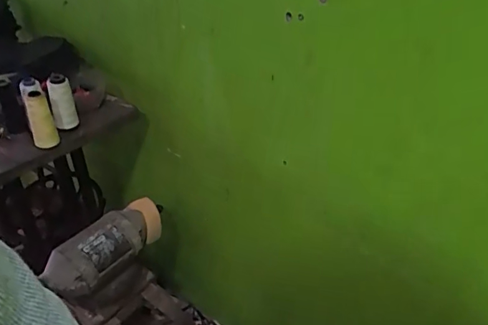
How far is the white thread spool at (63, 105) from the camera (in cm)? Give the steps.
Edge pixels: (54, 72), (69, 130)
Actual span ≈ 12.4 cm
Apparent span = sqrt((69 - 54)^2 + (130 - 72)^2) = 60 px
Focal length ≈ 460 px
Depth = focal length * actual span / apparent span = 460 * 12.4 / 60 = 95.1 cm
